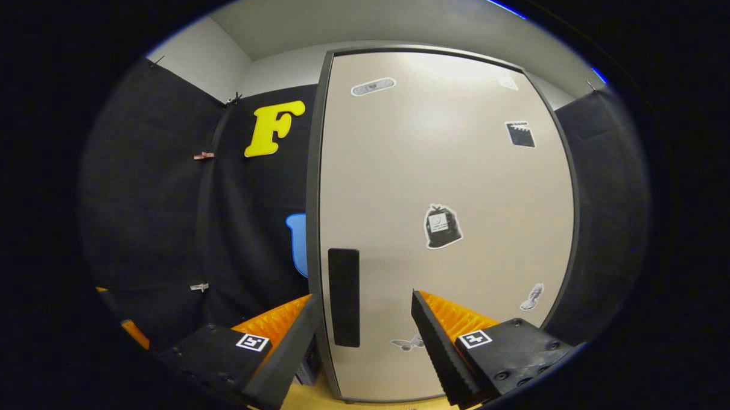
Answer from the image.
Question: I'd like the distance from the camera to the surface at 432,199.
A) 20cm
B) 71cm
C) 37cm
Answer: A

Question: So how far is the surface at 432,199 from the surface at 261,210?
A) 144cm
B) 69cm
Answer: B

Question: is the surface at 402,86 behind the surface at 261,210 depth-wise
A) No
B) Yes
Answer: A

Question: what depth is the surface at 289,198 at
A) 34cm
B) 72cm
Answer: B

